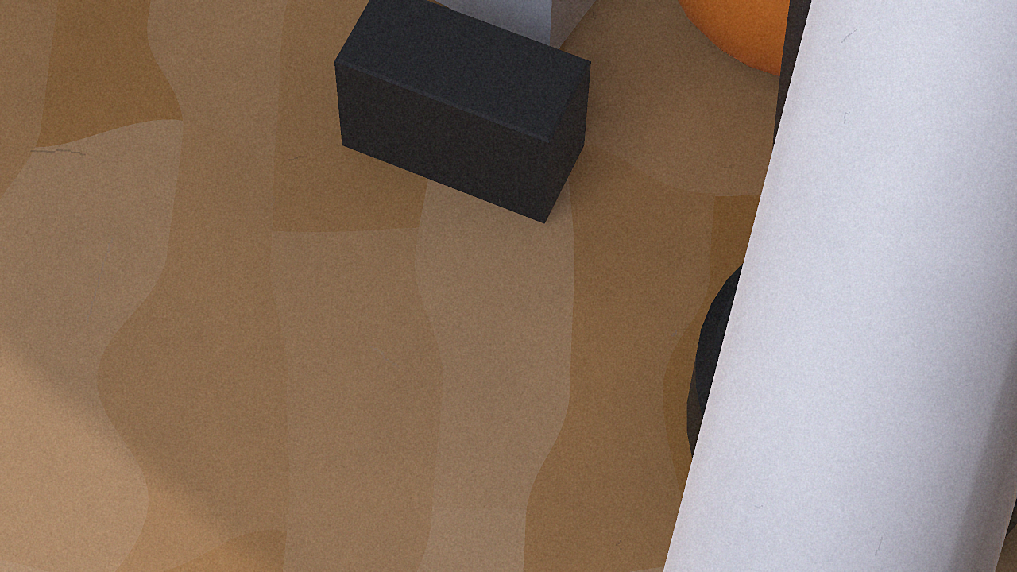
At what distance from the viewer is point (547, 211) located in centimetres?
62.5

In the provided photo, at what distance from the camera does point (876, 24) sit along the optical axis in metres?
0.356

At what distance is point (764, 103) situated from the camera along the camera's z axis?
649 millimetres

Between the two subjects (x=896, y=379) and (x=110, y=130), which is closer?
(x=896, y=379)

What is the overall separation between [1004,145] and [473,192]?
0.955 ft

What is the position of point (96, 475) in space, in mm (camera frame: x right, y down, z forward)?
(-106, 49, 592)

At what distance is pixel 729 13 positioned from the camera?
61.0 cm

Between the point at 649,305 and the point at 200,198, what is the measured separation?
0.414 feet

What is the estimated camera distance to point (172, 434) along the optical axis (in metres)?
0.598

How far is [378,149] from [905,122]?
295mm

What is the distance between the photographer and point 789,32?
48.2 cm

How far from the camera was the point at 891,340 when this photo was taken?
36.0 centimetres

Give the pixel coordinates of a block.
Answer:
(463, 103)

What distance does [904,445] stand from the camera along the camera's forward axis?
36.3cm

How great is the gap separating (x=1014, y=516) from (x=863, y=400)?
8.59 inches

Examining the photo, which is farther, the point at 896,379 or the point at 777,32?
the point at 777,32

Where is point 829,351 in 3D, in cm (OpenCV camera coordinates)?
(5.1, 1.0, 36.4)
